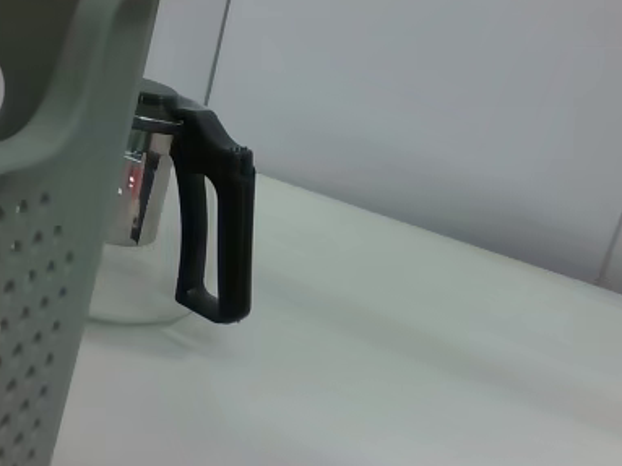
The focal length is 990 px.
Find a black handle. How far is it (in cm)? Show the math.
Pixel: (205, 153)
Endpoints: (212, 114), (212, 320)
Span in the image = 320 - 114 = 206 px
Actual span ≈ 10.6 cm
Depth = focal length * actual span / span in the image = 990 * 10.6 / 206 = 50.9 cm
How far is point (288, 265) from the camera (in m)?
0.680
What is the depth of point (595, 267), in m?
0.851
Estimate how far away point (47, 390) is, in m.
0.287
